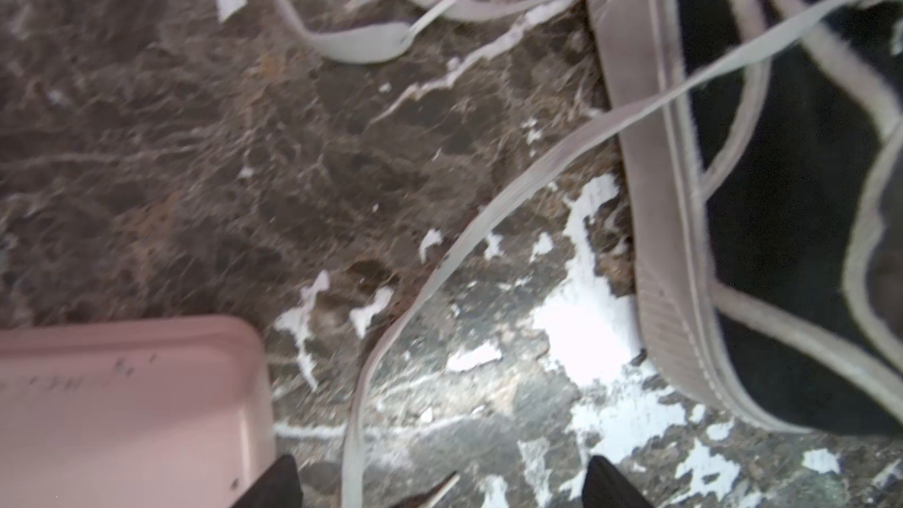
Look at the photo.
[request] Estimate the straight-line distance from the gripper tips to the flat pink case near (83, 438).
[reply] I estimate 10.7 centimeters.
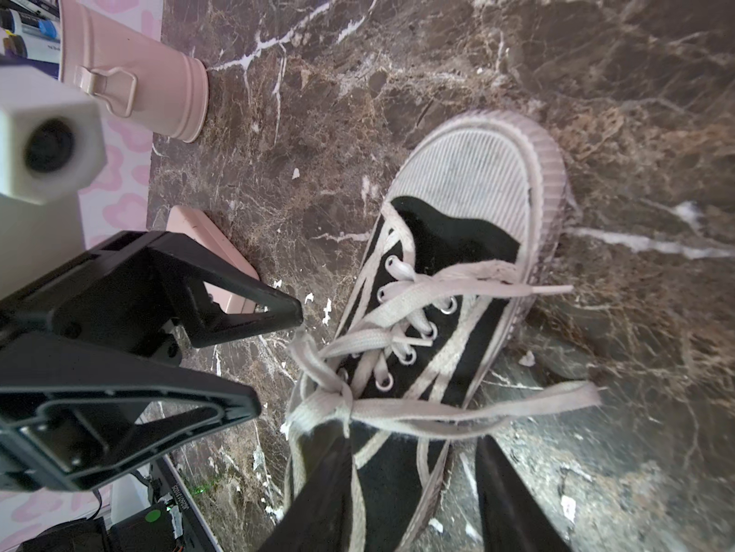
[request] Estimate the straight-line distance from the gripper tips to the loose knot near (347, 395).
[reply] I estimate 4.4 centimeters.
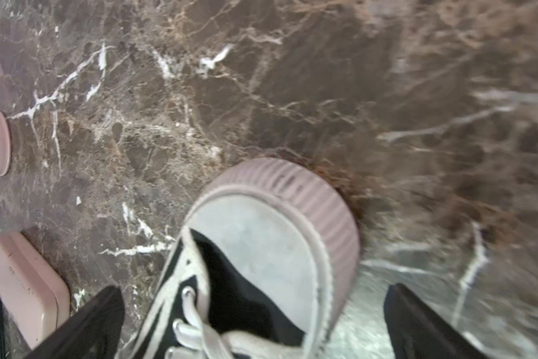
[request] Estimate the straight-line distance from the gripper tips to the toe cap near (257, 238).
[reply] I estimate 2.6 centimeters.
